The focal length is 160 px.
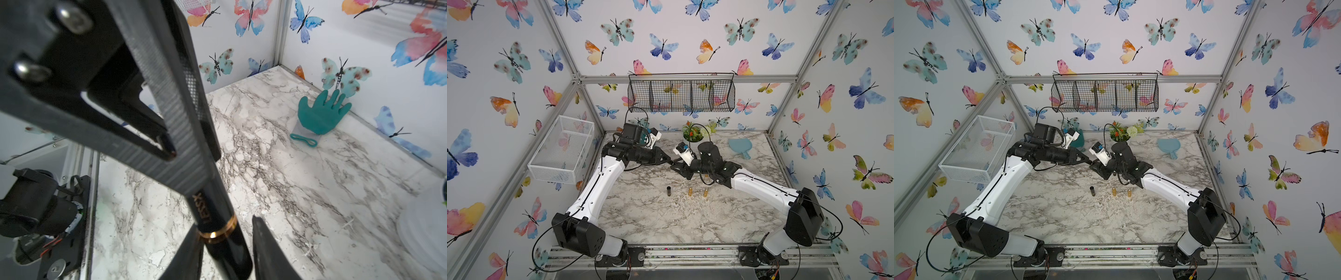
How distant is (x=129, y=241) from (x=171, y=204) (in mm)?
99

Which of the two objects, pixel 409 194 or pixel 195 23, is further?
pixel 195 23

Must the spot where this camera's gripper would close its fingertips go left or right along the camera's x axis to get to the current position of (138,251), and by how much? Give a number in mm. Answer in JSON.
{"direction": "left", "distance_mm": 167}

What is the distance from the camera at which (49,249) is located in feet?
1.01

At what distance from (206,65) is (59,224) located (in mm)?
563

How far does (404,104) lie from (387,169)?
0.15 meters

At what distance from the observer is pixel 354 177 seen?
34.4cm

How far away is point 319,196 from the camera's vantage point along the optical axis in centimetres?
32.8

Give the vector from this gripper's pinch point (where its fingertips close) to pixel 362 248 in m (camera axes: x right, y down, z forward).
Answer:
(0.239, 0.126, 0.176)

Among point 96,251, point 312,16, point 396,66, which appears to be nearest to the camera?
point 96,251

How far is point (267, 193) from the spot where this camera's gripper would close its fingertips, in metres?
0.27

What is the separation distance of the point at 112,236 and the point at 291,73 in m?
0.72

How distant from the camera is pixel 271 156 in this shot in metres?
0.40

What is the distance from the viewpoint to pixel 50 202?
0.30 m

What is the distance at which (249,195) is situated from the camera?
0.34 m

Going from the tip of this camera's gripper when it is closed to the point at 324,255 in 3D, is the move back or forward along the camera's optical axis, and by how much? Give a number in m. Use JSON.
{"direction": "forward", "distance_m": 0.175}

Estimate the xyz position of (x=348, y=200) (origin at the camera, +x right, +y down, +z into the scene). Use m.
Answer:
(0.252, 0.116, 0.318)

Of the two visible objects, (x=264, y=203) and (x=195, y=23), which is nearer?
(x=264, y=203)

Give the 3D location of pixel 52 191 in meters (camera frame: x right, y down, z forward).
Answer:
(-0.322, 0.091, 0.293)

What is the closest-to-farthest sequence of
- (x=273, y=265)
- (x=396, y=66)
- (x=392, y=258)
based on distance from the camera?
(x=273, y=265) < (x=392, y=258) < (x=396, y=66)

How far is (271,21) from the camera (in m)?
0.58

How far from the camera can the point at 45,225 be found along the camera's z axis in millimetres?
290

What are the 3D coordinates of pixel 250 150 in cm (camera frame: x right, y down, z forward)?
(6.8, 2.9, 41.4)

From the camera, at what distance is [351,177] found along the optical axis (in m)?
0.34

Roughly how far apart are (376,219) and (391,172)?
120 millimetres

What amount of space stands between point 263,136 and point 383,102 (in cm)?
31.4

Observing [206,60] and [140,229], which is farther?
[206,60]
